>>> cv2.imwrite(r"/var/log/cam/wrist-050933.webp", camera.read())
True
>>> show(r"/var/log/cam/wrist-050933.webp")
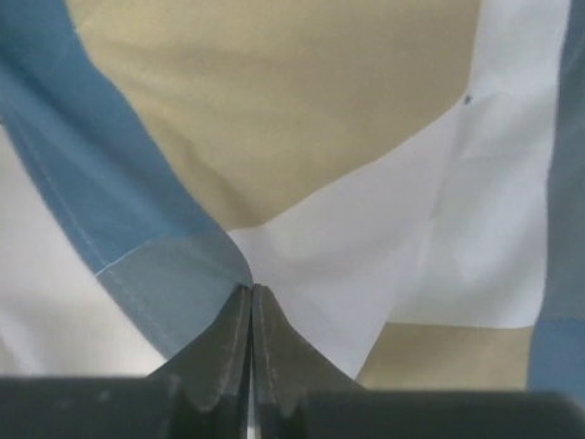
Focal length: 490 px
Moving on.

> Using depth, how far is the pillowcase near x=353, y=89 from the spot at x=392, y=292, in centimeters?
8.6 cm
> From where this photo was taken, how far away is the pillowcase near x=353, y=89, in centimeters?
20.2 cm
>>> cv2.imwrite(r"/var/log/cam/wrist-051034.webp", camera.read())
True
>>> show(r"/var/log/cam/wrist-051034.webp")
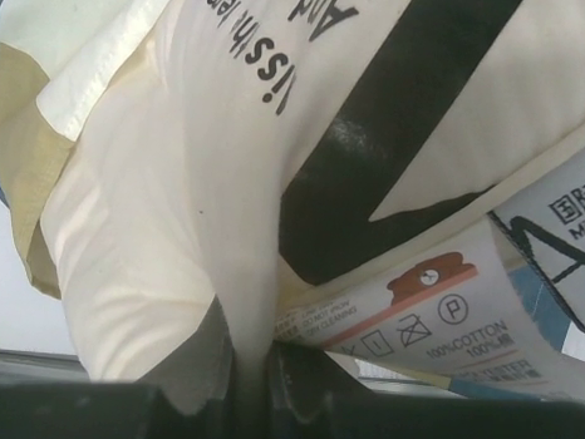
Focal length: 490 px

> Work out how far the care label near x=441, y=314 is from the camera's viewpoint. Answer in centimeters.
11.4 cm
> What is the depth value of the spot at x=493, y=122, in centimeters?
11.3 cm
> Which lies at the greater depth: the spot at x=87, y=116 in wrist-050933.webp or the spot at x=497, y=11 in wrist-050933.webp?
The spot at x=87, y=116 in wrist-050933.webp
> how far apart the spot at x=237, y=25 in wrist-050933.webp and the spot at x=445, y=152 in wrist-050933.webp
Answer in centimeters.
9.9 cm
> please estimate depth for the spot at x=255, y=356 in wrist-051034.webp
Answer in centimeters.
10.2 cm
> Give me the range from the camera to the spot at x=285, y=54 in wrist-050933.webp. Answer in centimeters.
20.1 cm
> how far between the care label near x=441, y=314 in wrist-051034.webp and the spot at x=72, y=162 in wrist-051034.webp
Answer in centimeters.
20.0 cm
